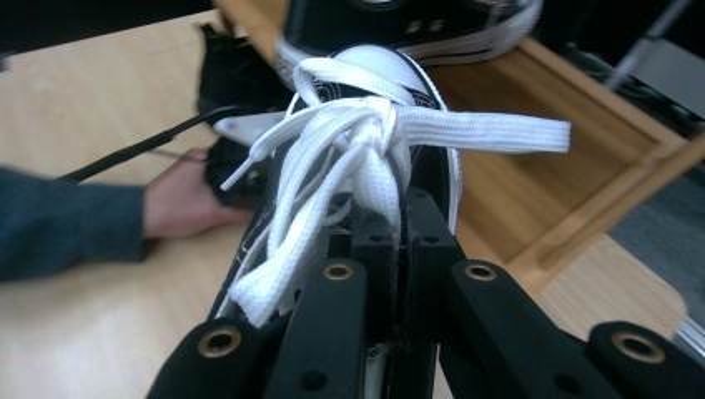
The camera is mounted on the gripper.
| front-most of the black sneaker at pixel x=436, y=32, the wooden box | wooden box |
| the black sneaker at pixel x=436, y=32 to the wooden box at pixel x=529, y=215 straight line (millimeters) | 143 |
